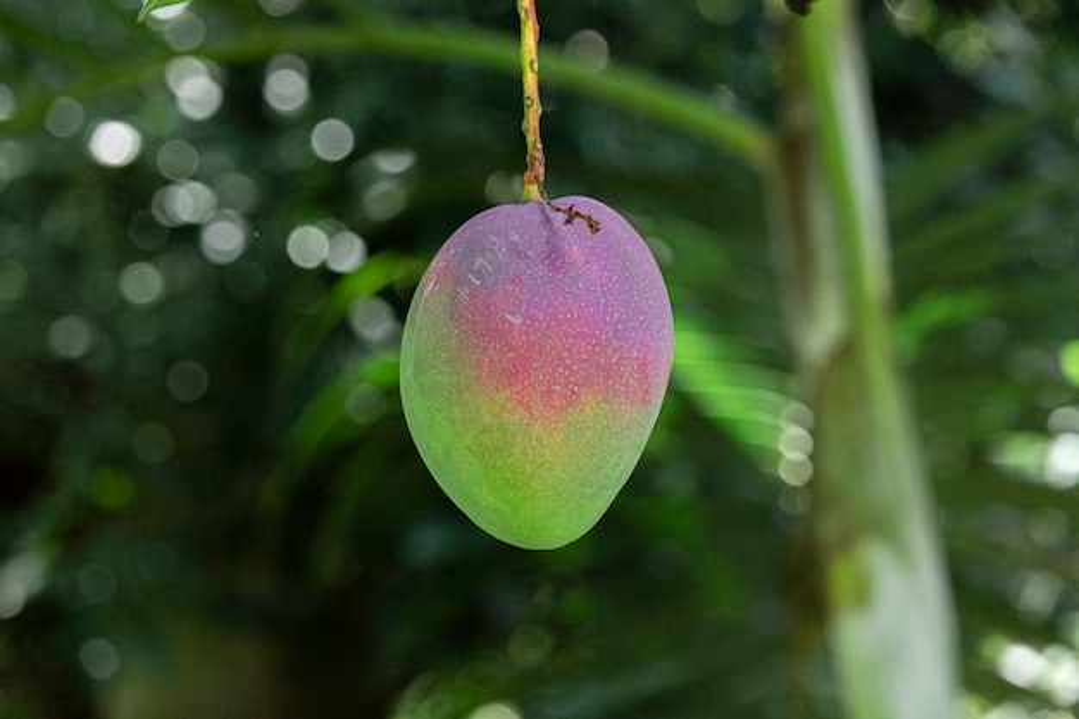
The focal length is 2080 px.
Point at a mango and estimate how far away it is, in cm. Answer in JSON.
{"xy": [538, 366], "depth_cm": 67.3}
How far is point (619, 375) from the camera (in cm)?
68.2
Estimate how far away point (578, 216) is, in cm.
68.1
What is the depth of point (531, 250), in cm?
67.4
